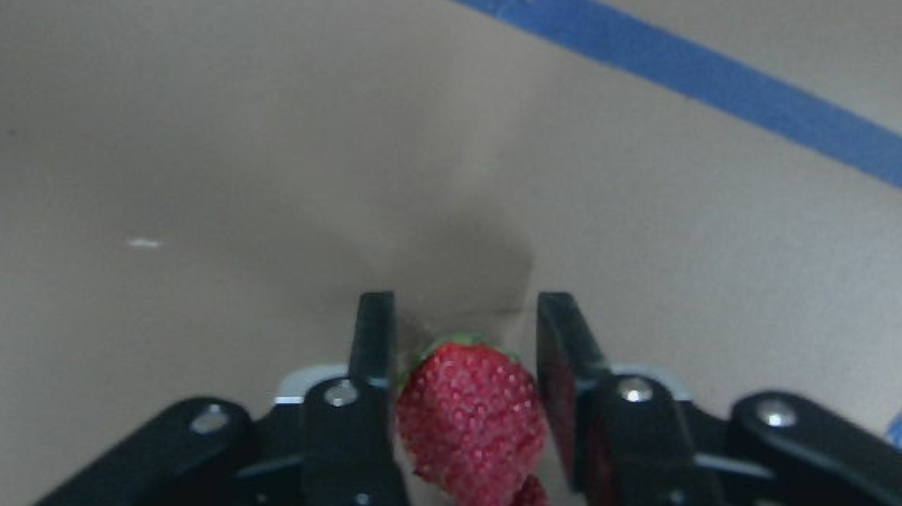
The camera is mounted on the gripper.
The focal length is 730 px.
Width of the red berry at (471, 421) please.
Approximately 3.0 cm

What depth does the camera see the red berry at (471, 421) at?
Approximately 13.8 cm

